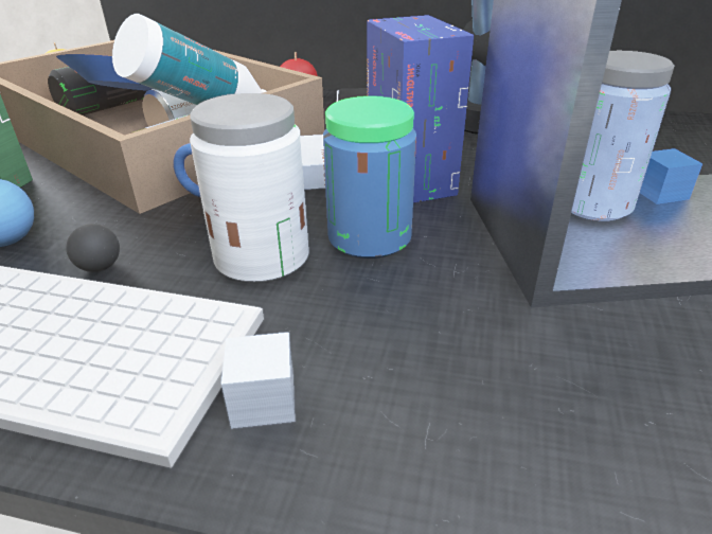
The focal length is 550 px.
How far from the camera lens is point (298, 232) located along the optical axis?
1.436ft

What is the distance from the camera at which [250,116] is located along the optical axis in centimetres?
38.6

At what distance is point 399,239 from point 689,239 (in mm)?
246

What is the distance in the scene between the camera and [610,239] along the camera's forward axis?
46.6cm

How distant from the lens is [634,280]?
0.418m

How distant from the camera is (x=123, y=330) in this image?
37.6 centimetres

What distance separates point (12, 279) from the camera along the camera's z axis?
429 mm

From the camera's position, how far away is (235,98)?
0.420 m

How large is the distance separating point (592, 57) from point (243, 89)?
40.7 cm

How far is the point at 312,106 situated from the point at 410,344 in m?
0.386

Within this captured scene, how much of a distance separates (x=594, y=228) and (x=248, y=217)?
29.9 centimetres

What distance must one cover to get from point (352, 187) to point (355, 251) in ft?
0.197

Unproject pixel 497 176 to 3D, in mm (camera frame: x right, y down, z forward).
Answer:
(122, -78, 472)

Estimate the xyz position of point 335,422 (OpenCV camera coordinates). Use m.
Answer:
(-0.012, 0.093, 0.330)

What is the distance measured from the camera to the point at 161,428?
307mm

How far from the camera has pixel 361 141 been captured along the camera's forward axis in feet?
1.348

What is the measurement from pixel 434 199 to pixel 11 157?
44.2cm

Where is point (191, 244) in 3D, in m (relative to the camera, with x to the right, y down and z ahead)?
(-0.148, -0.020, 0.497)
